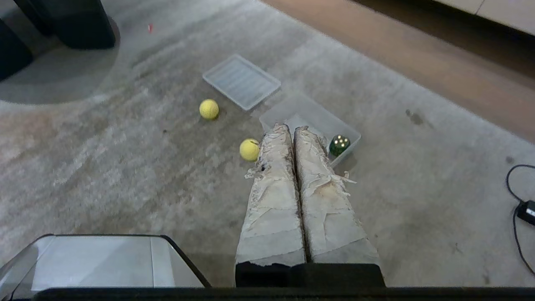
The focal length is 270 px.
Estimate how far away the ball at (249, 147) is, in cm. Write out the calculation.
Real size ≈ 6.6 cm
Endpoints: (249, 139), (249, 160)
Apparent size = 160 − 139 = 21 px
Distance from the camera = focal length × real size ÷ apparent size = 270 × 6.6 ÷ 21 = 84.9 cm
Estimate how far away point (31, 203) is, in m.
0.804
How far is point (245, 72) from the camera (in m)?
1.068
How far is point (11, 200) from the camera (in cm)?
81.4
